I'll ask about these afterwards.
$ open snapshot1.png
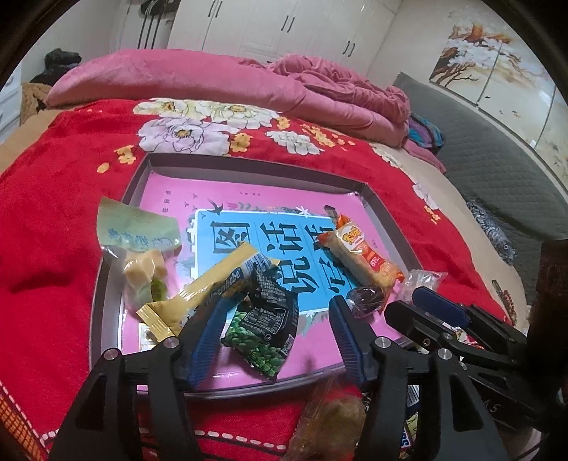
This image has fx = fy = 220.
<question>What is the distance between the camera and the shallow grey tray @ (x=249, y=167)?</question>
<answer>9.8 inches</answer>
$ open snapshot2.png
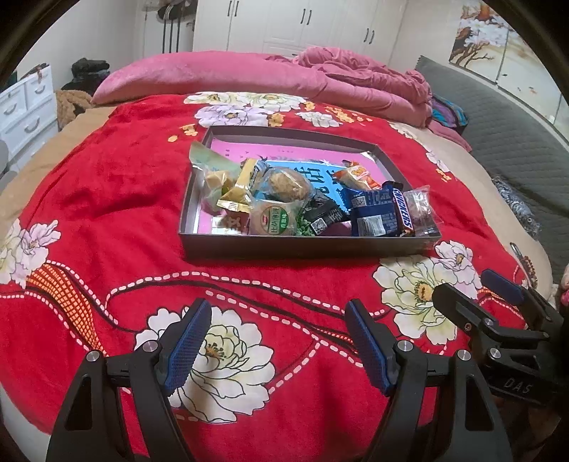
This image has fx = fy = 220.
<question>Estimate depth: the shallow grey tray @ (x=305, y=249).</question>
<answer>7.8 inches</answer>
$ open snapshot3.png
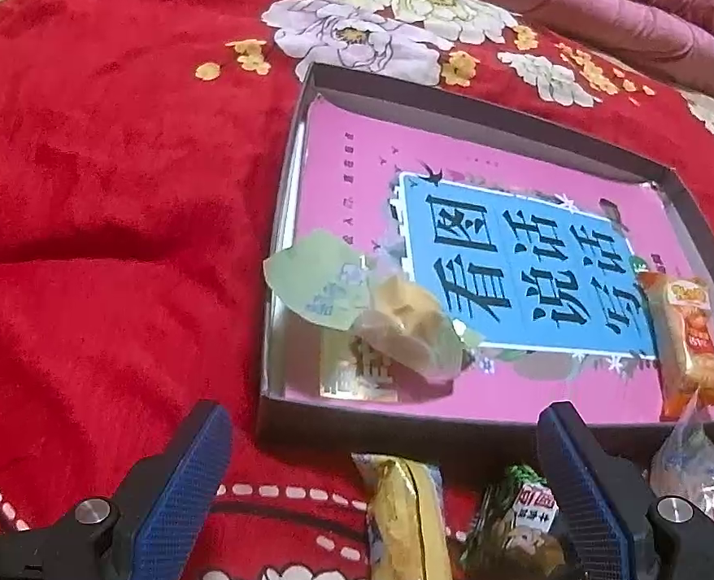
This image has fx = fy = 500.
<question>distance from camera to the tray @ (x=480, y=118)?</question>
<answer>12.8 inches</answer>
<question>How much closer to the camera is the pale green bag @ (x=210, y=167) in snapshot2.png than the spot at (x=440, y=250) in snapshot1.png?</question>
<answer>2.4 inches</answer>
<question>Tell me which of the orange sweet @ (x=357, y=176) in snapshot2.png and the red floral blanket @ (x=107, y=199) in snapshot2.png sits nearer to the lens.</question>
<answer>the red floral blanket</answer>
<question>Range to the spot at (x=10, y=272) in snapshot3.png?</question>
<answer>7.3 inches</answer>
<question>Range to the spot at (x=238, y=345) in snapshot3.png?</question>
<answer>7.8 inches</answer>
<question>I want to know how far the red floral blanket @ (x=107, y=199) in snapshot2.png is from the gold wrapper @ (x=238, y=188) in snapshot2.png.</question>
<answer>6.9 inches</answer>
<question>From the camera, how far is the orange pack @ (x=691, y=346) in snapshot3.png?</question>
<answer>9.1 inches</answer>
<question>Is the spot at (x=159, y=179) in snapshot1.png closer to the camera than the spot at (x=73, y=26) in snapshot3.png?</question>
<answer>yes</answer>
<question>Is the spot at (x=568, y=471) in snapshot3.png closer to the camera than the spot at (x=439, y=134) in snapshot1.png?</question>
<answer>yes</answer>
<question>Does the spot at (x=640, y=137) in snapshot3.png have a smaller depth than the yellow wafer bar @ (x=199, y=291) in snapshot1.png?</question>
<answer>no</answer>
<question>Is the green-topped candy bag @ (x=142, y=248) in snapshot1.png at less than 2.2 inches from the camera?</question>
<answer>no</answer>
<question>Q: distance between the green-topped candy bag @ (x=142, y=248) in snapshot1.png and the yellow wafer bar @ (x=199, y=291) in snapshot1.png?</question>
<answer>2.2 inches</answer>
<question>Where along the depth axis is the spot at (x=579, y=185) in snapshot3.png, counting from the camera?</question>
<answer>13.3 inches</answer>
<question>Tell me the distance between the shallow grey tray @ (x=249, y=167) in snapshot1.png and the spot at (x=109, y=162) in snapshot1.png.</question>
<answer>7.3 inches</answer>
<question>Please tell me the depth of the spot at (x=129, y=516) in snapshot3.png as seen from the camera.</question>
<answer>2.9 inches</answer>
